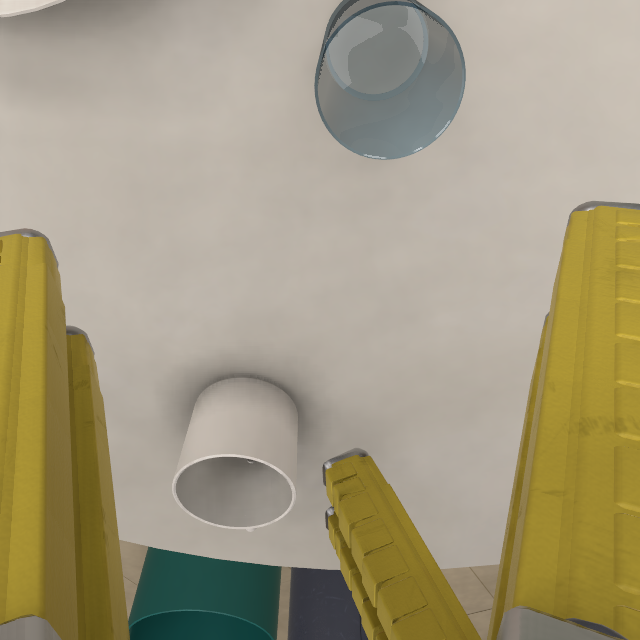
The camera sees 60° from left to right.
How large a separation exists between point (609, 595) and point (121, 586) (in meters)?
0.08

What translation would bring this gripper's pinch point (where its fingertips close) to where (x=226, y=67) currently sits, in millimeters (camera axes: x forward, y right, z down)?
(193, -54, -145)

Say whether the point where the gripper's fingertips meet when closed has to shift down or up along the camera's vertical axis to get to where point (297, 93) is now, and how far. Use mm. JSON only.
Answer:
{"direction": "up", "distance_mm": 133}

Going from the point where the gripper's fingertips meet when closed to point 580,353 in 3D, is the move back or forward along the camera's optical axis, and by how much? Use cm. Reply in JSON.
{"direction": "back", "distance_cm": 5.8}

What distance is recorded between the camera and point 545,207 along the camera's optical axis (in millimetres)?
394

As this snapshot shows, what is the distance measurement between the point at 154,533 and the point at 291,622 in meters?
0.31

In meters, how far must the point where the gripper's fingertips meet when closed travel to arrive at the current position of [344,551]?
0.12

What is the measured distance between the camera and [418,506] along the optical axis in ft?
2.01

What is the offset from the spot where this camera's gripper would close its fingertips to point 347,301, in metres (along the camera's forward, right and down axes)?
(0.298, 0.025, -0.006)

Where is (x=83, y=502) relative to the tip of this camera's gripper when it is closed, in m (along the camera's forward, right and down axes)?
(-0.039, -0.043, 0.044)

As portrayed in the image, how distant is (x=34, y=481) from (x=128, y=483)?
56.2 cm

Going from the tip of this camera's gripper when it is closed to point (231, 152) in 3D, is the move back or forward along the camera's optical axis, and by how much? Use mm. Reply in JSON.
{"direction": "forward", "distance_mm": 225}

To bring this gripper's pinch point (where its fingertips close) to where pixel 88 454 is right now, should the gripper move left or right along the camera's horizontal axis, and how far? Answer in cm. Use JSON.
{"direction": "left", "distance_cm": 4.6}

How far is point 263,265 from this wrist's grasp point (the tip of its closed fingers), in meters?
0.28

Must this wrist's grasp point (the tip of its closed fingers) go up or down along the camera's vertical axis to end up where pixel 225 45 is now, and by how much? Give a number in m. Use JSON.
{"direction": "up", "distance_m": 0.155}

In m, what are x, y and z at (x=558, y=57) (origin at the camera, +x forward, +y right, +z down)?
(0.335, 0.143, -0.157)

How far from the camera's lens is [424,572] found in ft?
0.57

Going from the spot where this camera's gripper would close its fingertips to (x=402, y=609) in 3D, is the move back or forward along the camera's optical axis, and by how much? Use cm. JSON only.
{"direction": "forward", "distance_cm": 1.9}

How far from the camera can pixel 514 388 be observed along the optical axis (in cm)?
50.2

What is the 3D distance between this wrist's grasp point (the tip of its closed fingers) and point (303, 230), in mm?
266
